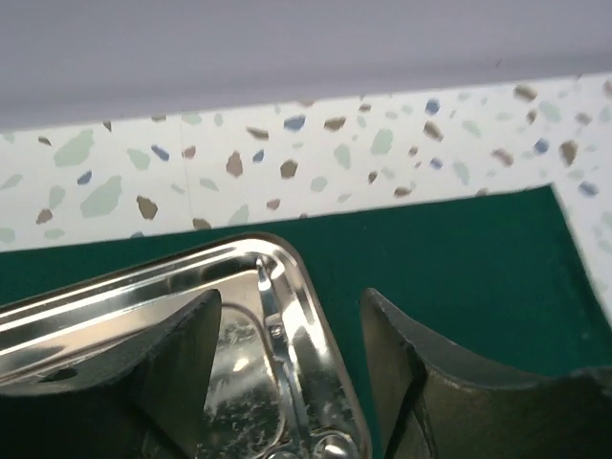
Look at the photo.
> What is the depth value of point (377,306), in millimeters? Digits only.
118
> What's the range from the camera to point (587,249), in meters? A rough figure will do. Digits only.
0.29
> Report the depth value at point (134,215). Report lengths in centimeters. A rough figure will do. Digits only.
25
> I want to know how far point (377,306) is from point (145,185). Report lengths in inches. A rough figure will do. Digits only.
8
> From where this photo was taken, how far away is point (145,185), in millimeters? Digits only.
258
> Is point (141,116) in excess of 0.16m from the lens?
Yes.
